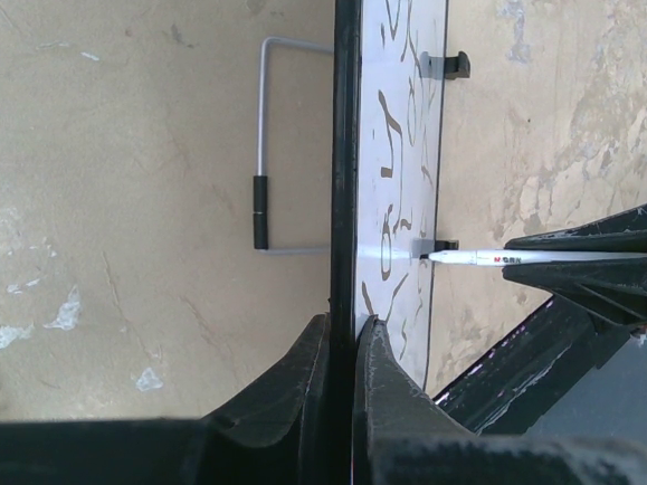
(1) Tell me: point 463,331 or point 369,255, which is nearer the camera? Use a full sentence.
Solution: Out of point 463,331 and point 369,255, closest to the camera is point 369,255.
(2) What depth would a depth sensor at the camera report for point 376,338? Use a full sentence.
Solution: The distance between the lens and point 376,338 is 12.0 cm.
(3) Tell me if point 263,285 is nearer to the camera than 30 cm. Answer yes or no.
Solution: No
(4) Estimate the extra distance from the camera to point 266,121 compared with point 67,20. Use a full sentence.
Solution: Relative to the camera, point 266,121 is deeper than point 67,20 by 5.4 cm.
